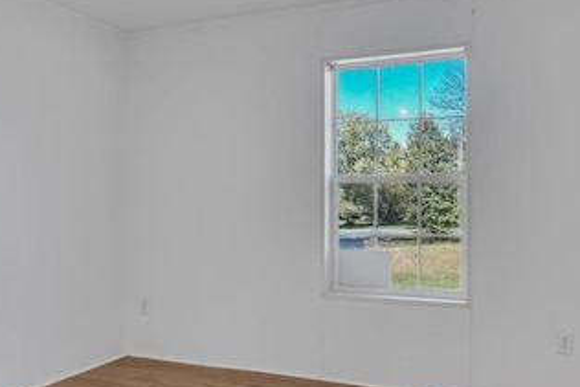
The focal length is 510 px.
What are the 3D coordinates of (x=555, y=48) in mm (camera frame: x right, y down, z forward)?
(1587, -862, 2969)

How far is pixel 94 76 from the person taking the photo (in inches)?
160

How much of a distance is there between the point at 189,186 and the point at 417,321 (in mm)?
2001

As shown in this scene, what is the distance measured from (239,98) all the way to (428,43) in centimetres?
143

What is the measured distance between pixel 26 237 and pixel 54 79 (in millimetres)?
1108

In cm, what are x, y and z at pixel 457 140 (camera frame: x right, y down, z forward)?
(112, -35, 332)

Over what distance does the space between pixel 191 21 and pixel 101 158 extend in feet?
4.18

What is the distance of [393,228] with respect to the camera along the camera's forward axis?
3.51m

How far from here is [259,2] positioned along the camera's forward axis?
3.61 m

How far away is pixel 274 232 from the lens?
12.3 ft

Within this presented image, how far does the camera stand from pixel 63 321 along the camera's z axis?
379 cm

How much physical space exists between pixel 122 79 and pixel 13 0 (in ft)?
3.31

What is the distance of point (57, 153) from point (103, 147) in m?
0.43

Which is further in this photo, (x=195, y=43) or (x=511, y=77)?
(x=195, y=43)

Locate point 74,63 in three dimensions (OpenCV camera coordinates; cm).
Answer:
(-156, -95, 389)

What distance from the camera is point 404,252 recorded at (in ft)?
11.4

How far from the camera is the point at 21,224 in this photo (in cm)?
351

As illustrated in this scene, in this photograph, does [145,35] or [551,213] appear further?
[145,35]

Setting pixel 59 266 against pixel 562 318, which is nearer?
pixel 562 318

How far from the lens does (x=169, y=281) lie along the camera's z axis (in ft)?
13.6

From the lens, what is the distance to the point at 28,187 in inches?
140
